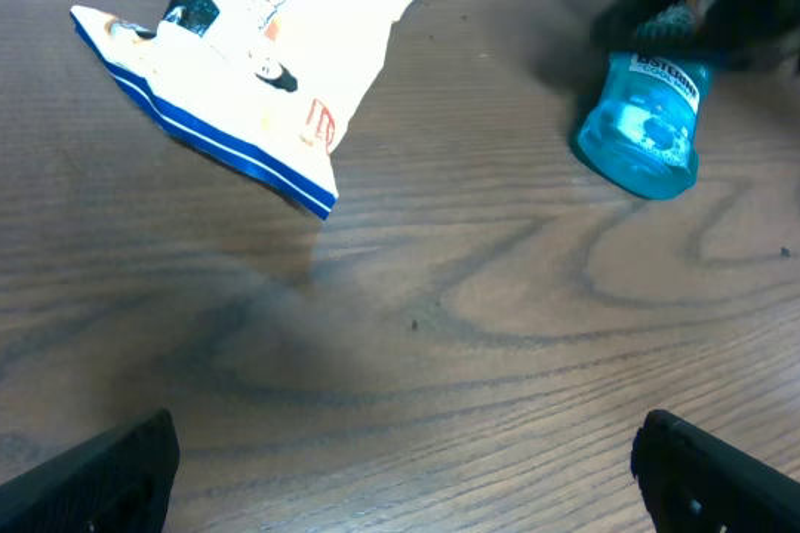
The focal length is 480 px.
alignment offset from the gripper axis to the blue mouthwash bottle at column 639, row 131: right: 14 centimeters, up: 2 centimeters
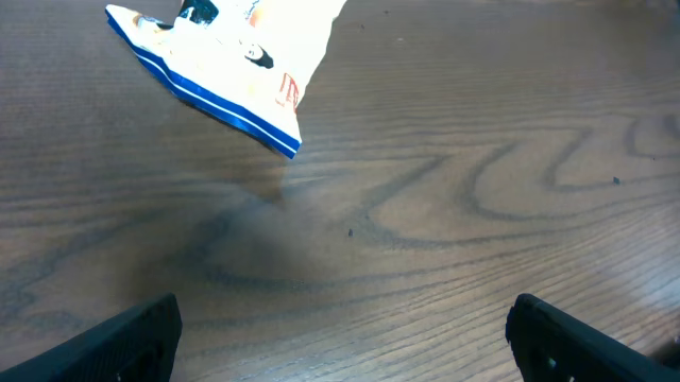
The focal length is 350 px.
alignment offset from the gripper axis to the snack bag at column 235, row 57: left: 6 centimeters, up: 6 centimeters
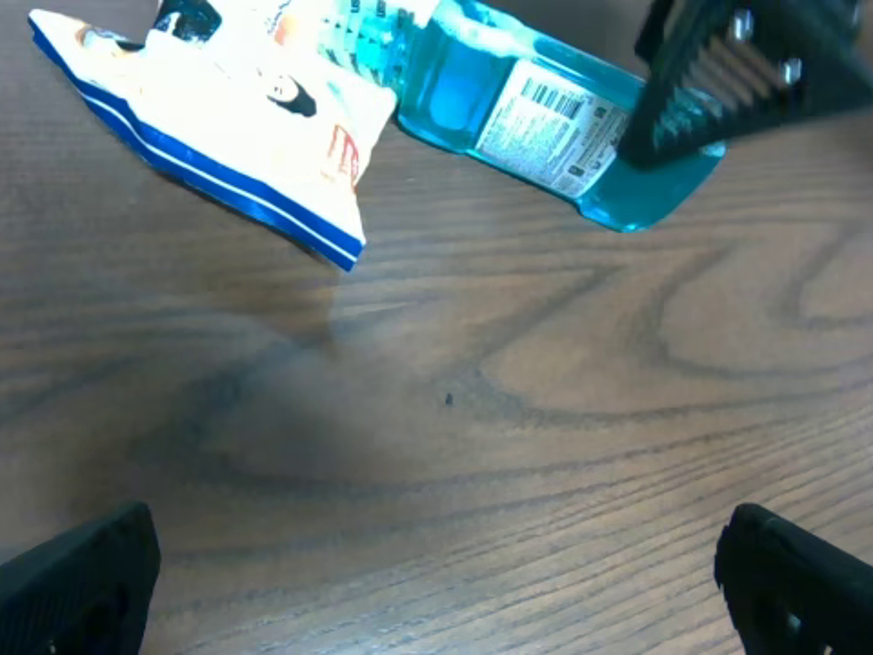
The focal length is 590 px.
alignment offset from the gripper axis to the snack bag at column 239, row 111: left: 6 centimeters, up: 5 centimeters
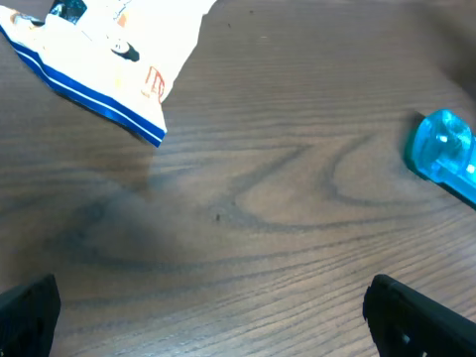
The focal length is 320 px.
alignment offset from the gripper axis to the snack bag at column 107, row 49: left: 6 centimeters, up: 6 centimeters
